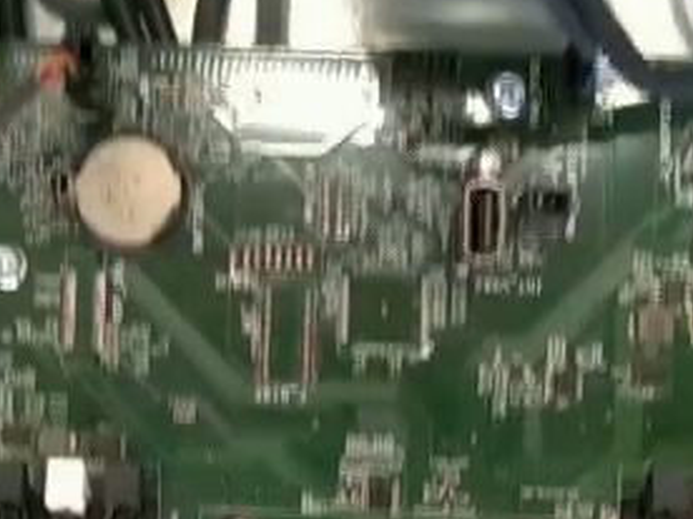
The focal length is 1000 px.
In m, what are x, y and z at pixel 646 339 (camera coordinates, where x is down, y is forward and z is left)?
(0.015, 0.188, -0.056)

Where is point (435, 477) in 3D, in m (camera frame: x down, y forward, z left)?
(0.041, 0.185, -0.017)

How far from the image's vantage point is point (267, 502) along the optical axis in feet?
0.602

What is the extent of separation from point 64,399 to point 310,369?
47mm

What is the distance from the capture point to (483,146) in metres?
0.195

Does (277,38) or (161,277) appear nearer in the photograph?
(161,277)

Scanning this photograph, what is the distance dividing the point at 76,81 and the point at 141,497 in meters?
0.074

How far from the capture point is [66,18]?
215 mm

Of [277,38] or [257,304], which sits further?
[277,38]

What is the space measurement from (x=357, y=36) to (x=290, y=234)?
48 mm

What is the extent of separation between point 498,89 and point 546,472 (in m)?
0.073

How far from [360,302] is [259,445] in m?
0.033

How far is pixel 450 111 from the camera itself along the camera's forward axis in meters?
0.196

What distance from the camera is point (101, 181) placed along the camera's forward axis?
18.7 cm

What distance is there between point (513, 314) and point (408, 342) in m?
0.021

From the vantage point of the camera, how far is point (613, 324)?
0.191m

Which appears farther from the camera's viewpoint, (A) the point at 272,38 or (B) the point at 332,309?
(A) the point at 272,38

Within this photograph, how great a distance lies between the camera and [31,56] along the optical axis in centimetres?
19.6

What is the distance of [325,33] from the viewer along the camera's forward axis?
213mm

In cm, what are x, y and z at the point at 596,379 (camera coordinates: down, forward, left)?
(2.3, 18.9, -4.7)

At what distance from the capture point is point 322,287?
19.0 cm
